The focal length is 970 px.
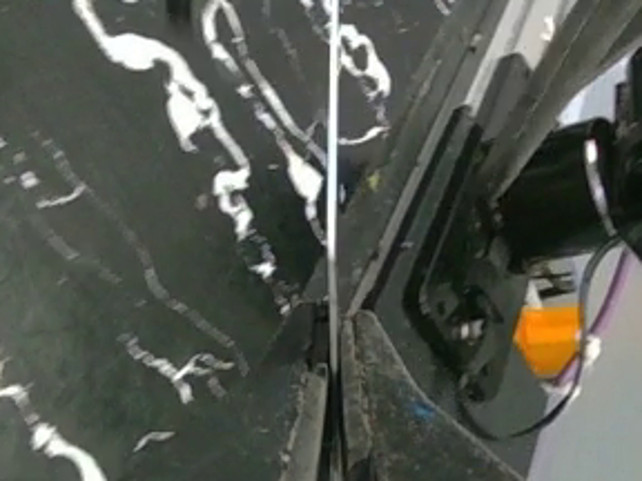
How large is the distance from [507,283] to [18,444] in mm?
271

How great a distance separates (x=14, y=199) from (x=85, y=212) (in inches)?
0.93

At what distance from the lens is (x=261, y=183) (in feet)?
1.142

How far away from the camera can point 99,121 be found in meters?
0.294

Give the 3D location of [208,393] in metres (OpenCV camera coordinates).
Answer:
(-0.035, 0.048, 0.306)

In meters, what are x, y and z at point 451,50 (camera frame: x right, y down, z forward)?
(0.067, -0.097, 0.485)

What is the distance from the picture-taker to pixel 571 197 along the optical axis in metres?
0.429

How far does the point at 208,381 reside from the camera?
307mm

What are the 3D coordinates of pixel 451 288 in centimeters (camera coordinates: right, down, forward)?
(5.8, 2.1, 42.3)

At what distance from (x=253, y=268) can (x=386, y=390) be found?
233mm

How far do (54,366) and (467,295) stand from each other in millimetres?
217

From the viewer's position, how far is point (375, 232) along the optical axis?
0.399 meters

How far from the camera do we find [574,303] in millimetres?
509

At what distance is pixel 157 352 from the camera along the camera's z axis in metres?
0.294

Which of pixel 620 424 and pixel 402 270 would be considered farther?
pixel 620 424

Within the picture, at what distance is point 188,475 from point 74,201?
210 millimetres

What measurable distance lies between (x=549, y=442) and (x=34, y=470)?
0.294 metres

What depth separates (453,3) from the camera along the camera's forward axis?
0.500 metres

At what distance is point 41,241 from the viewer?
26.8cm
